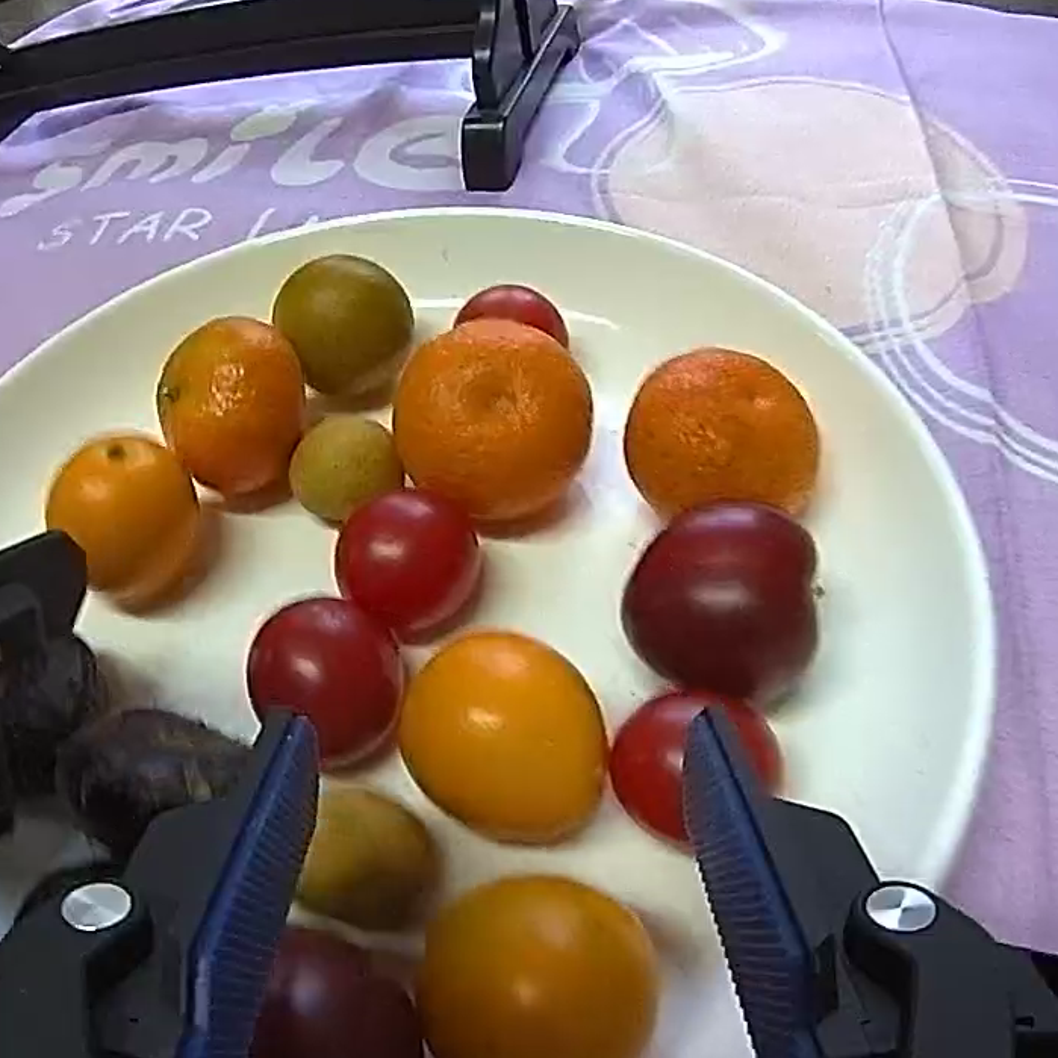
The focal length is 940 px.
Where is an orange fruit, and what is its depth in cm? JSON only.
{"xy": [494, 401], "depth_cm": 19.9}
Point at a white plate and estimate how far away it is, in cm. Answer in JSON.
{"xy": [880, 730], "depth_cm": 16.2}
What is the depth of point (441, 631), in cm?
20.2
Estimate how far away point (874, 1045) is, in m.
0.063
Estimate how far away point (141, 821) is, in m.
0.142
